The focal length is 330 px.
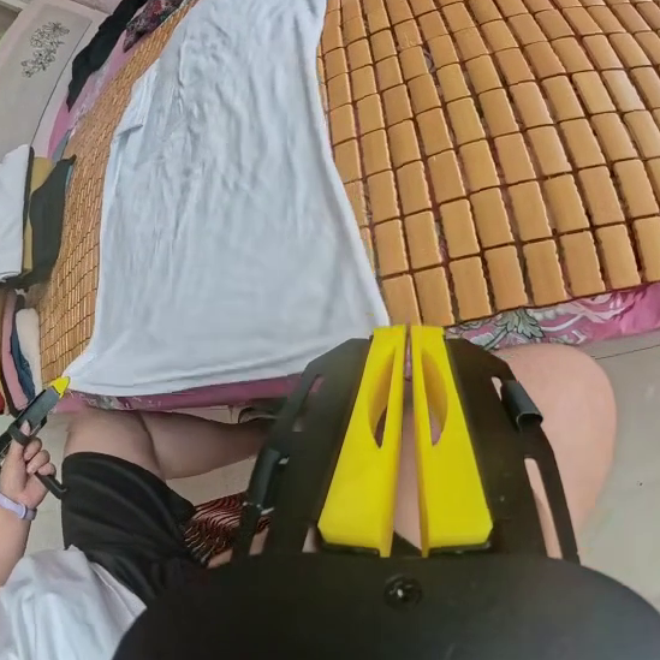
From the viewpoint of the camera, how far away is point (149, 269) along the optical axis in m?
0.408

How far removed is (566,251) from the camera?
16.5cm

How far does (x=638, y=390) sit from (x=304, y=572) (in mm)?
844

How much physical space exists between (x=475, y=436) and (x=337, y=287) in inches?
7.58

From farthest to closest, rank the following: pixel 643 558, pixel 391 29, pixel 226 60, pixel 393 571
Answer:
pixel 643 558, pixel 226 60, pixel 391 29, pixel 393 571

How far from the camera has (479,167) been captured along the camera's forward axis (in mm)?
196

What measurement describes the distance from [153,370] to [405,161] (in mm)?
367

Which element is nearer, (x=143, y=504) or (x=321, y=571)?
(x=321, y=571)

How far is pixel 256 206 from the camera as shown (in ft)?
1.002

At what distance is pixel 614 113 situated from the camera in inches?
5.60

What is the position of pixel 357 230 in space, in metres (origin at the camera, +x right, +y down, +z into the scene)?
(0.019, -0.075, 0.245)

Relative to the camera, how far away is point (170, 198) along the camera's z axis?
15.49 inches

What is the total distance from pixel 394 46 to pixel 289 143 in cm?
13.5

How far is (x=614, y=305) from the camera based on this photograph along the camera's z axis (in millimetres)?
164

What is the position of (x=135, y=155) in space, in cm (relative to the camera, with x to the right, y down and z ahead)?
(-33.9, -28.2, 48.1)

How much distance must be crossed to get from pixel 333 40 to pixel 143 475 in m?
0.642

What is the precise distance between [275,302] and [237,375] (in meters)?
0.085

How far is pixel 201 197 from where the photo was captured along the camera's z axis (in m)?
0.355

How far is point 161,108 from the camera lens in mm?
457

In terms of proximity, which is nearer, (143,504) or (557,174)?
(557,174)

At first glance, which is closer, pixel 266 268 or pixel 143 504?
pixel 266 268

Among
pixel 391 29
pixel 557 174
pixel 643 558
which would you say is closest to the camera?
pixel 557 174

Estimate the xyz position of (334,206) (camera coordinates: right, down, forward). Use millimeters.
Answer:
(1, -98, 257)
